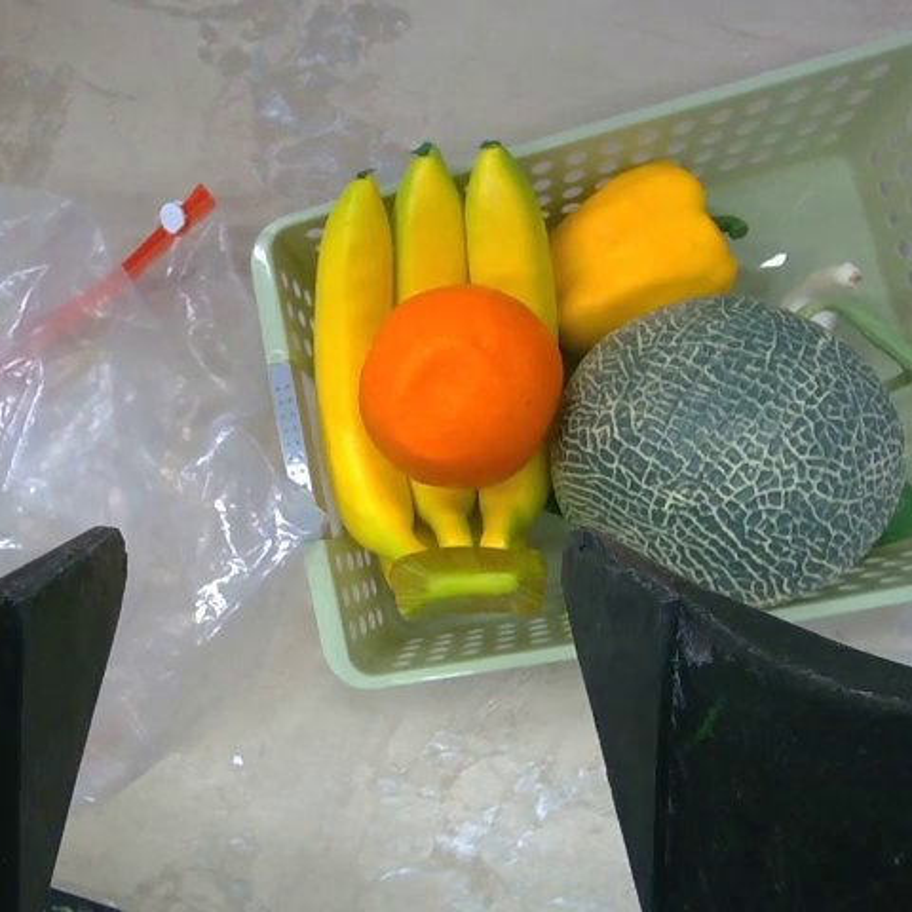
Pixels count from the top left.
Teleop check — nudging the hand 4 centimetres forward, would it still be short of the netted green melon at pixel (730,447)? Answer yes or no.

Yes

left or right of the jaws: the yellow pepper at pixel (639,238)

Right

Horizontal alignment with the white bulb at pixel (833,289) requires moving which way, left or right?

Right

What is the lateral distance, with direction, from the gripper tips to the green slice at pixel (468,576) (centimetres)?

Right 4.3 centimetres

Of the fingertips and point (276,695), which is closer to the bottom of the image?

Point (276,695)

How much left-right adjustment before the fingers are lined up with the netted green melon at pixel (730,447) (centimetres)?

Right 12.3 centimetres

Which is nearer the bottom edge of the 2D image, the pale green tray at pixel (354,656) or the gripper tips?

The pale green tray at pixel (354,656)

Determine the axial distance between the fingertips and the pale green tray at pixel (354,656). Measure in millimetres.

53 millimetres

